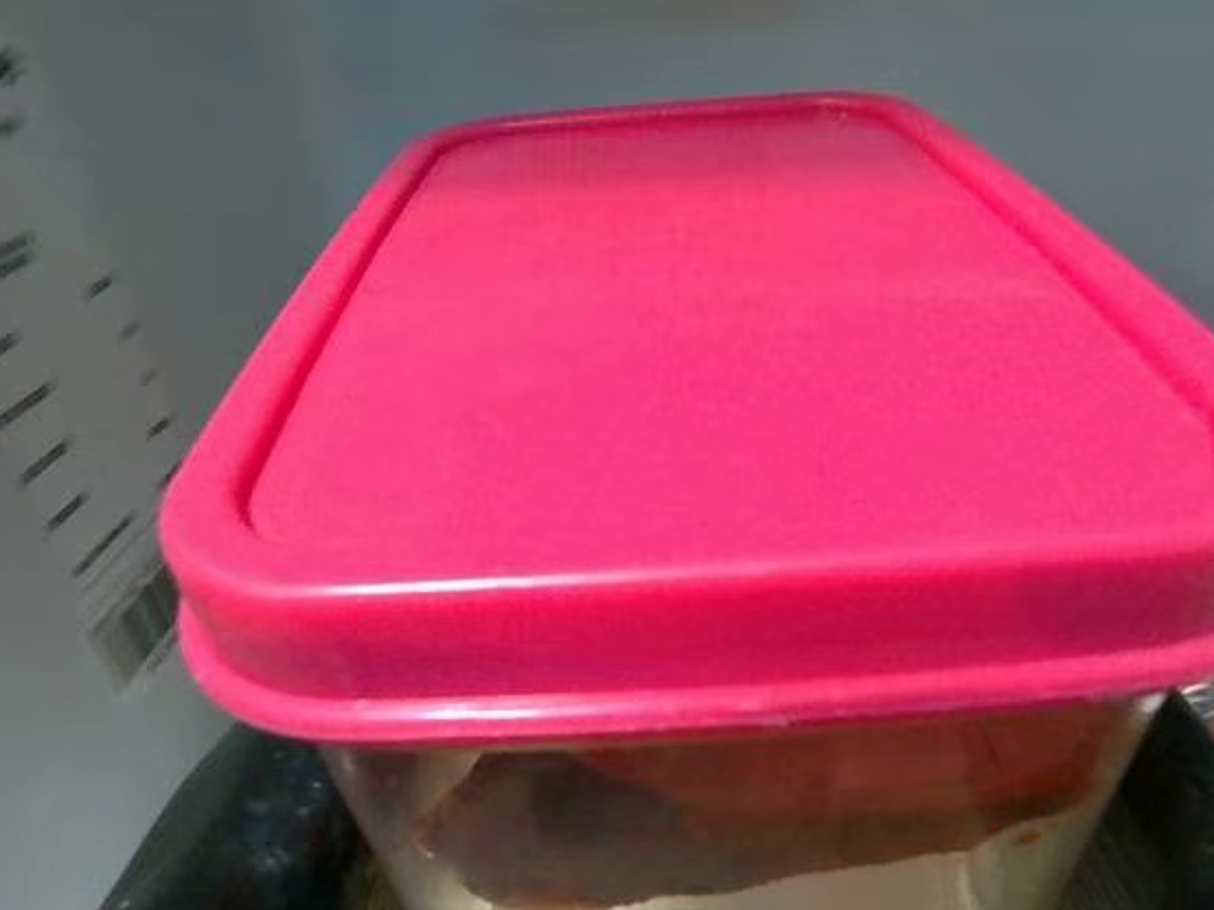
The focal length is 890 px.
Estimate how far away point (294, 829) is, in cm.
6.0
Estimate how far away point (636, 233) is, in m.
0.07
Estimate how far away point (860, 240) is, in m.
0.07
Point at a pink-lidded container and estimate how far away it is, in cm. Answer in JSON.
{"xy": [761, 439], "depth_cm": 5.5}
